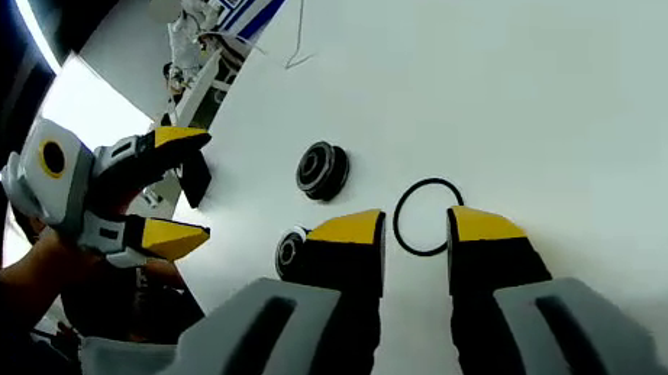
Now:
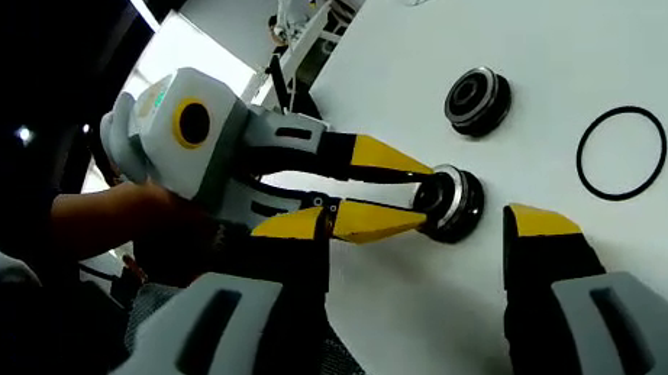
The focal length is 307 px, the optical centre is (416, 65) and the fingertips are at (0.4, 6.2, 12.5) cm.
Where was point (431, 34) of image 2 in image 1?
[294, 101]
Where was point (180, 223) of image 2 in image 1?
[95, 275]
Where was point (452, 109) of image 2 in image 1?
[301, 178]
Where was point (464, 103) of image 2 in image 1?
[308, 174]
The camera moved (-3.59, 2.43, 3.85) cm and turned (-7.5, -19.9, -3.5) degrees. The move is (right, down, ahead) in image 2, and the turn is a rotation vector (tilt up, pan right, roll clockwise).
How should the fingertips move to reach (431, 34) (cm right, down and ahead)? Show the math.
Match in image 1: (294, 101)
Lens distortion: too large to triangulate
Estimated depth ~ 34.8 cm
Right of the camera = (x - centre x) * depth / focal length = (431 - 416) * 34.8 / 307 = 1.7 cm
Down from the camera = (y - centre y) * depth / focal length = (34 - 65) * 34.8 / 307 = -3.5 cm
From the fingertips = (right, down, depth) - fingertips = (1.7, -3.5, 34.8) - (0.4, 6.2, 12.5) = (1.3, -9.7, 22.3) cm
Between the fingers? no
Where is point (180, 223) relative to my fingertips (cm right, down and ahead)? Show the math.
Match in image 1: (95, 275)
Lens distortion: too large to triangulate
Estimated depth ~ 13.2 cm
Right of the camera ~ -15.0 cm
Down from the camera ~ 10.1 cm
From the fingertips = (right, down, depth) - fingertips = (-15.0, 10.1, 13.2) - (0.4, 6.2, 12.5) = (-15.4, 3.9, 0.7) cm
Between the fingers? no
